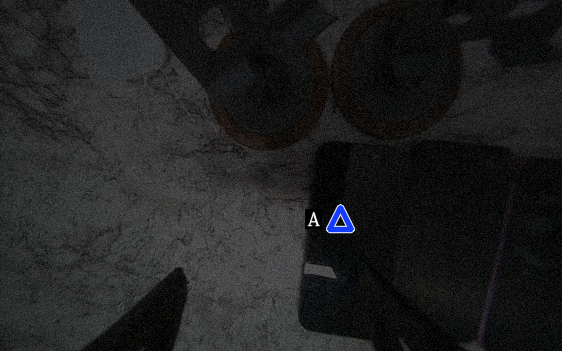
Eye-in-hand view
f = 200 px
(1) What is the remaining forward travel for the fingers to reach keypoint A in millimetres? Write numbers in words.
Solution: Fifty-seven millimetres.
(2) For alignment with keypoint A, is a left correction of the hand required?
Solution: No.
